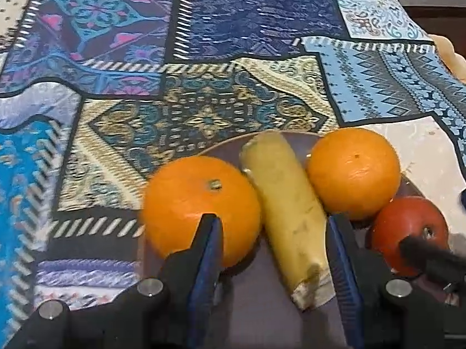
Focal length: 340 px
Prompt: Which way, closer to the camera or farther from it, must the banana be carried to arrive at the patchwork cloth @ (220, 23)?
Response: farther

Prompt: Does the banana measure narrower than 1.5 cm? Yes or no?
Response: no

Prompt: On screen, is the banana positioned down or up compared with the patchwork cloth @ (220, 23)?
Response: down

